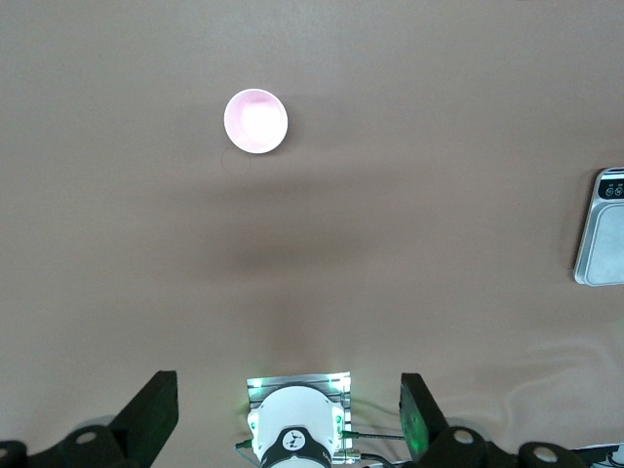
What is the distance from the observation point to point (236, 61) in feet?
1.66

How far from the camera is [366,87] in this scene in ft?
1.73

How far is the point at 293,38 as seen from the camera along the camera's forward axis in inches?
19.66

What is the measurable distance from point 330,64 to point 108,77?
0.977ft

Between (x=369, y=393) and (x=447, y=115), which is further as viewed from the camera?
(x=369, y=393)

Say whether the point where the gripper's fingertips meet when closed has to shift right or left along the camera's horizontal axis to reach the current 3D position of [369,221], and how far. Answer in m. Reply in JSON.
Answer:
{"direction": "right", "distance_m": 0.096}

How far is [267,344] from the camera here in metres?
0.68

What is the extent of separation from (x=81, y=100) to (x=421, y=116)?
18.69 inches

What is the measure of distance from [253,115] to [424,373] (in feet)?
1.86

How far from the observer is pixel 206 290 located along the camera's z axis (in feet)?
2.07

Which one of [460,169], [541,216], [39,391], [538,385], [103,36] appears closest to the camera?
[103,36]

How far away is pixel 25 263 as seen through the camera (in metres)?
0.59

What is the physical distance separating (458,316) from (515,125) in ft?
1.11

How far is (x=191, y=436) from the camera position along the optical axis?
75.6 cm

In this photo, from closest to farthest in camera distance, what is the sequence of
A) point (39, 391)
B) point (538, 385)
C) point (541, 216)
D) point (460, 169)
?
point (460, 169) < point (541, 216) < point (39, 391) < point (538, 385)

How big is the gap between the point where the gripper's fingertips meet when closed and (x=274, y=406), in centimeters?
58.4

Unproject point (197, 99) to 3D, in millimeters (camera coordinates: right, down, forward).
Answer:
(-163, -191, 520)

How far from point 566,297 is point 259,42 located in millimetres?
676

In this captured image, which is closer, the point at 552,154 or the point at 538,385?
the point at 552,154

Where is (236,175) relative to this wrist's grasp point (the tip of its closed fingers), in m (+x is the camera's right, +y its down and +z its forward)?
(-0.107, -0.157, 0.399)

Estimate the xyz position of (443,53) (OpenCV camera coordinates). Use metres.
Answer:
(0.177, -0.255, 0.517)

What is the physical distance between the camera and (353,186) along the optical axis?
22.88 inches

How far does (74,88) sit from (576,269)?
829 mm

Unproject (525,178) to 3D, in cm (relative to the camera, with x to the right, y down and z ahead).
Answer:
(33.2, -9.4, 59.4)

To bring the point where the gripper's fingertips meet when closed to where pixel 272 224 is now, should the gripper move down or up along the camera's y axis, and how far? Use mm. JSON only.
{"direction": "up", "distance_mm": 84}

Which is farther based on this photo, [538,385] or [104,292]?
[538,385]

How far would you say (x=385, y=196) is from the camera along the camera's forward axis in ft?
1.94
